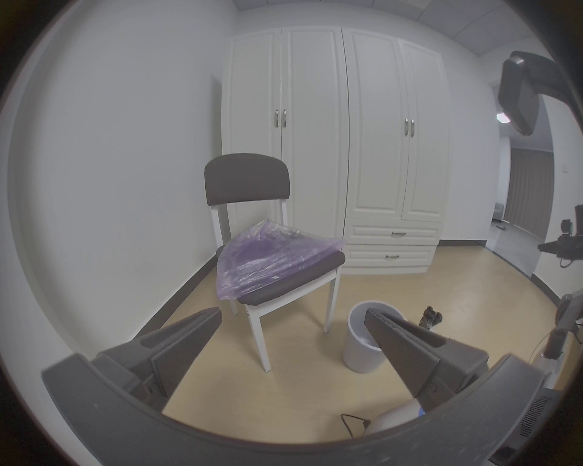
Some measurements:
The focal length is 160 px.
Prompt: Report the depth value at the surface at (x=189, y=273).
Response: The range from the camera to the surface at (x=189, y=273) is 92.9 cm.

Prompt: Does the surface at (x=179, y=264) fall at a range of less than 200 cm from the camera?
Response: yes

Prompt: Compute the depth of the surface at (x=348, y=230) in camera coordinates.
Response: The distance from the camera to the surface at (x=348, y=230) is 99.6 cm.

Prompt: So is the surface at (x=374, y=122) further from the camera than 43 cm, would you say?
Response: yes

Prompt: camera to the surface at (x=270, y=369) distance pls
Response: The camera's distance to the surface at (x=270, y=369) comes out to 50.5 cm.

